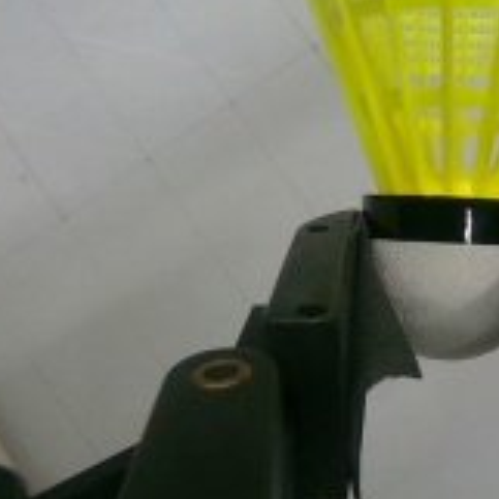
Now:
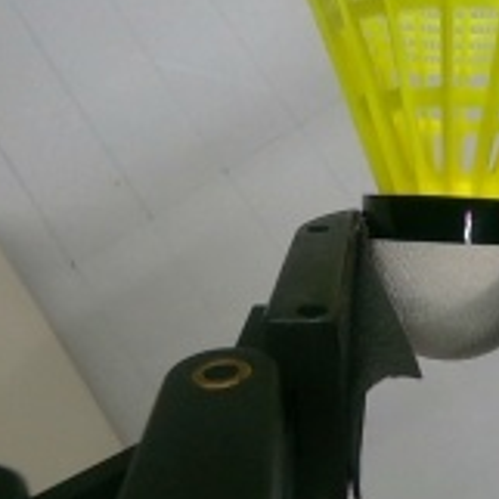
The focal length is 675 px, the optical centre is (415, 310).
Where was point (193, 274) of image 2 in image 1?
[113, 282]
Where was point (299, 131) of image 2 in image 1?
[231, 110]
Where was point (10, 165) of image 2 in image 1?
out of view
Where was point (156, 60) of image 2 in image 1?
[64, 33]
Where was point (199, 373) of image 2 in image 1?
on the gripper
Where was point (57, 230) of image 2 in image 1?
out of view
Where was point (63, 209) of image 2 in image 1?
out of view
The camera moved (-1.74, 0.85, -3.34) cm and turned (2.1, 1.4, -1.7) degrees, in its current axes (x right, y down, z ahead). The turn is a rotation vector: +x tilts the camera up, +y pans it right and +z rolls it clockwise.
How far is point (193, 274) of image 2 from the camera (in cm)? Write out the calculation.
Match in image 1: (113, 282)
Lens distortion: small
Without the rotation = (113, 282) rotated by (-2.1, -1.4, 1.7) degrees = (94, 297)
Shift in x = 94 - 193 = -99 px
Pixels from centre = 94 - 415 = -321 px
Depth = (focal length * move right - pixels from centre * move ahead) / shift = (675 * (-1.74) - (-321) * (-3.34)) / (-99) = (-1174.5 - 1072.14) / (-99) = -2246.64 / (-99) = 22.7 cm
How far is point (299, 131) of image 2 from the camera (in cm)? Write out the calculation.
Match in image 1: (231, 110)
Lens distortion: small
Without the rotation = (231, 110) rotated by (-2.1, -1.4, 1.7) degrees = (221, 130)
Shift in x = 221 - 299 = -78 px
Pixels from centre = 221 - 415 = -194 px
Depth = (focal length * move right - pixels from centre * move ahead) / shift = (675 * (-1.74) - (-194) * (-3.34)) / (-78) = (-1174.5 - 647.96) / (-78) = -1822.46 / (-78) = 23.4 cm
